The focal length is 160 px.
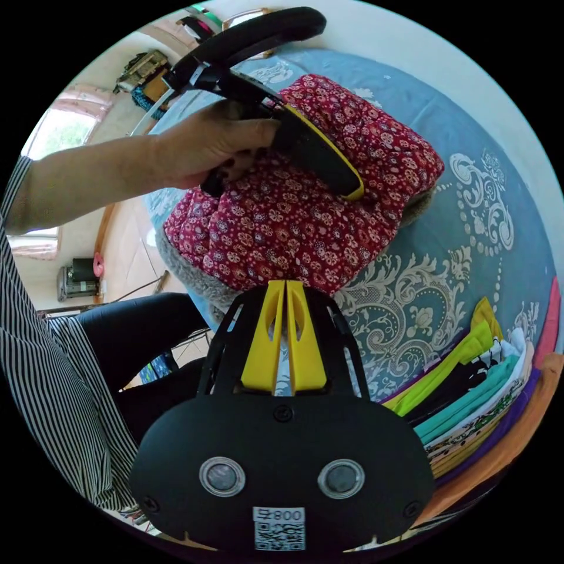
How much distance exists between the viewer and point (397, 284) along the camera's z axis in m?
0.224

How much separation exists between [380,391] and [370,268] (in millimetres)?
222

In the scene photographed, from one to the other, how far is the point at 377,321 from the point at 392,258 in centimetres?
10.3

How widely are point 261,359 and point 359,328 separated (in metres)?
0.225

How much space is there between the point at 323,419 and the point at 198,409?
0.138 feet

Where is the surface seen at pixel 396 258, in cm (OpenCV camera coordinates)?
(17.9, -4.6, 22.2)

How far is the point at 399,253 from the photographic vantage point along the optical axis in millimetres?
220

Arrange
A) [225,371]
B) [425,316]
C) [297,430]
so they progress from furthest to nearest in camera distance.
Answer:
[425,316], [225,371], [297,430]

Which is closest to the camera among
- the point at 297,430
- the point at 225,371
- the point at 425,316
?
the point at 297,430

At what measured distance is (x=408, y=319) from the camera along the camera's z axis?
22.0 centimetres

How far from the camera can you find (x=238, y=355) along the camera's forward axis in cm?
6.8

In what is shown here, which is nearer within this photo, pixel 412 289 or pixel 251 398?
pixel 251 398

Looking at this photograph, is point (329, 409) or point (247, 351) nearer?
point (329, 409)

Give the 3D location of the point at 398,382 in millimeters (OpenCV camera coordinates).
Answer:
(207, 170, 224)

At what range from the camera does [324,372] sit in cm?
6.3

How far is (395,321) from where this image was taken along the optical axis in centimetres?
22.7

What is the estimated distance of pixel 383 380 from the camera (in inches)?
9.18

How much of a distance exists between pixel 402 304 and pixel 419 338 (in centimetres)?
7.1

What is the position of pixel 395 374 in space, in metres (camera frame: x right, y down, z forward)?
(0.197, 0.153, 0.226)

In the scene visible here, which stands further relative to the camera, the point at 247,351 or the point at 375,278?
the point at 375,278

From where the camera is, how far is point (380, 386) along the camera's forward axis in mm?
234

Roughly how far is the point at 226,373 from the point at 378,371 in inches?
11.00

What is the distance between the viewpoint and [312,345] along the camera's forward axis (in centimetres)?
7.4
